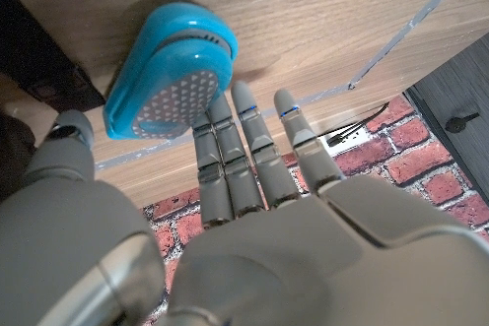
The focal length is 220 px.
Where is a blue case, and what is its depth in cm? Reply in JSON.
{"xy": [176, 72], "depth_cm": 10.0}
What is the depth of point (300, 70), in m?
0.203
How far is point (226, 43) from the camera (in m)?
0.109
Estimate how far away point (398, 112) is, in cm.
57.4
